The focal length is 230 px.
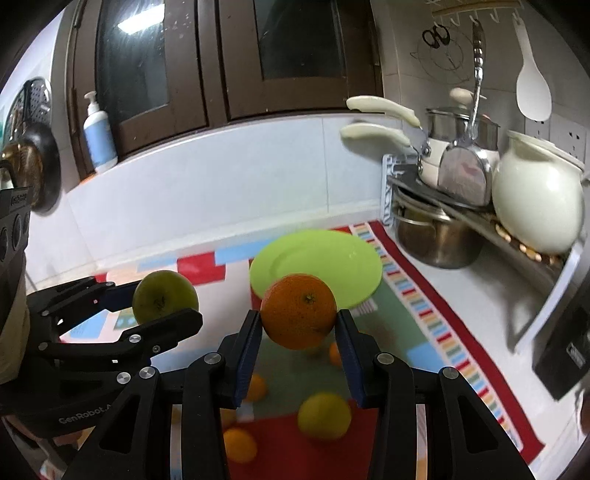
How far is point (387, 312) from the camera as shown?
29.9cm

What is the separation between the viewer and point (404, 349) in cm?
24.4

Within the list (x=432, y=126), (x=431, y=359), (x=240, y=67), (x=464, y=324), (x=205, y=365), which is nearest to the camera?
(x=205, y=365)

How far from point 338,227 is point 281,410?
0.378m

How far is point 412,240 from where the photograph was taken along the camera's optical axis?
38.0cm

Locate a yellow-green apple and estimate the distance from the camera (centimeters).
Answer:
(325, 416), 15.7 centimeters

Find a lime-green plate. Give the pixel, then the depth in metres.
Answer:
[332, 258], 0.408 metres

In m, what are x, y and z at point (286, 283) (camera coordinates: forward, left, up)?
(0.117, 0.006, -0.015)

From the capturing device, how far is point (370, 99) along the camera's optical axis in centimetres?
30.2

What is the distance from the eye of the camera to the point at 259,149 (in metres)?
0.384

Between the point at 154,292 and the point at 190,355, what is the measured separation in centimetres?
19.2

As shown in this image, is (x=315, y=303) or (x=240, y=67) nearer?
(x=315, y=303)

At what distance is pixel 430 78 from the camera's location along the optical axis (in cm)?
32.2

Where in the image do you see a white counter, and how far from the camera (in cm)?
(460, 291), 30.5 cm

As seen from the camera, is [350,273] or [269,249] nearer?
[350,273]

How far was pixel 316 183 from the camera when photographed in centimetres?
44.6

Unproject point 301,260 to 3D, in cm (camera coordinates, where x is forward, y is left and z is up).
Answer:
(41.3, -0.6, -1.3)

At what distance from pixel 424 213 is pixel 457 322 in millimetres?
178

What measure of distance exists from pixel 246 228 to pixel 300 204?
0.123m

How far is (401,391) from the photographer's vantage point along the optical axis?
0.056 meters
